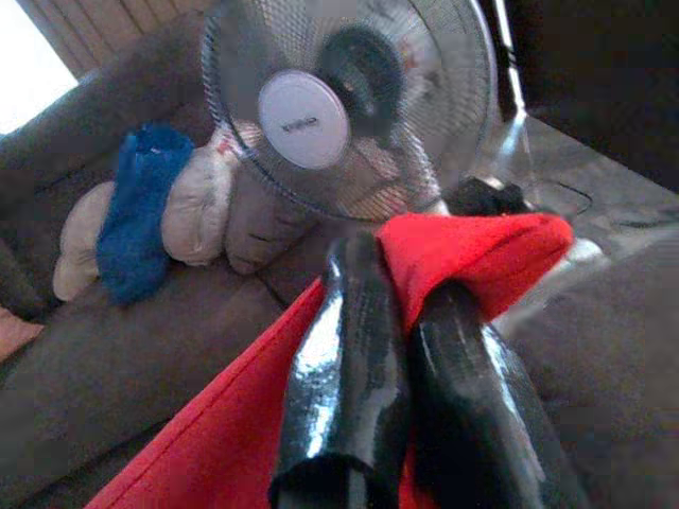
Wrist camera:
1. which is nearer, the spot at (86, 397) or the spot at (580, 464)
Going with the spot at (580, 464).
2. Let me know the depth of the spot at (233, 239).
That's 88.9 centimetres.
3. Give an estimate of the distance between the spot at (246, 368) and the spot at (51, 24).
Somewhere around 164.2 centimetres.
